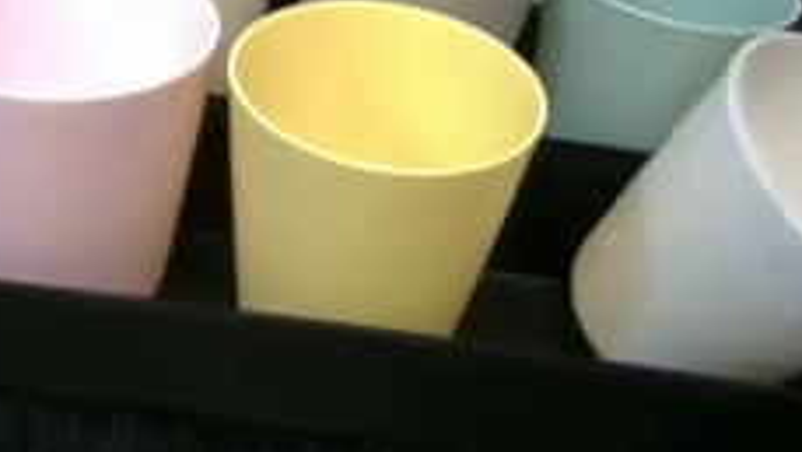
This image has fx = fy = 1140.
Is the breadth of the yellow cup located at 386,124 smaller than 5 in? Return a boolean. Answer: true
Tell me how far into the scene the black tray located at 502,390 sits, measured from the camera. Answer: 10.9 in
